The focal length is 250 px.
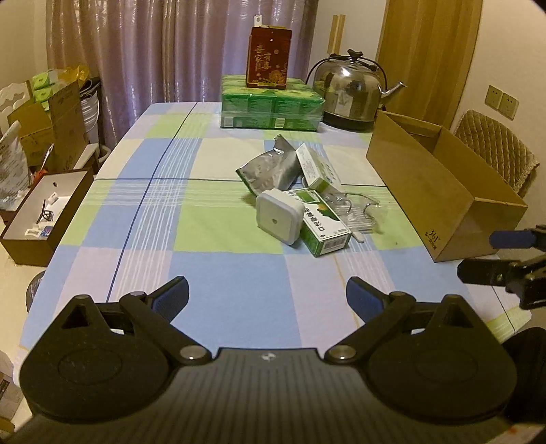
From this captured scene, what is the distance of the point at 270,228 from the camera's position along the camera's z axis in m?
0.35

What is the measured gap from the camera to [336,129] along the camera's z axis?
27.64 inches

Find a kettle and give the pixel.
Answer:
(351, 92)

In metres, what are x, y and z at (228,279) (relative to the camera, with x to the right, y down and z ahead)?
(-0.048, 0.074, 0.293)

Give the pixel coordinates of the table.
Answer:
(238, 273)

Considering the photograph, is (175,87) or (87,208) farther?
(175,87)

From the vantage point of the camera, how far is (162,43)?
3.803ft

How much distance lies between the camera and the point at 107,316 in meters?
0.08

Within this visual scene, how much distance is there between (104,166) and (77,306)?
1.575ft

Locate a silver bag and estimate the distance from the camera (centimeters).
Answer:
[269, 167], 40.1 centimeters

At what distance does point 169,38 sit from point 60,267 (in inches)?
57.30

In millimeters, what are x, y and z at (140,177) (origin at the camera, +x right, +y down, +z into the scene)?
(-240, -74, 428)

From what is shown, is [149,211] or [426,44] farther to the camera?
[426,44]

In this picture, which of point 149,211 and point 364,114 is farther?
point 364,114

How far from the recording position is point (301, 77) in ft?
4.88

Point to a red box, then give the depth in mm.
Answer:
(268, 59), 555 mm

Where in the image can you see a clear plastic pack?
[358, 208]

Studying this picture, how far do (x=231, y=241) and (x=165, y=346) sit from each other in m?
0.28

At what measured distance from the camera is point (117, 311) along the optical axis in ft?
0.26

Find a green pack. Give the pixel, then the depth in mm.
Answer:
(271,106), 592 mm

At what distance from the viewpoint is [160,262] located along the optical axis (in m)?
0.30

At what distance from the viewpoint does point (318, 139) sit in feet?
2.07

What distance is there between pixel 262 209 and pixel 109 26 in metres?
1.66
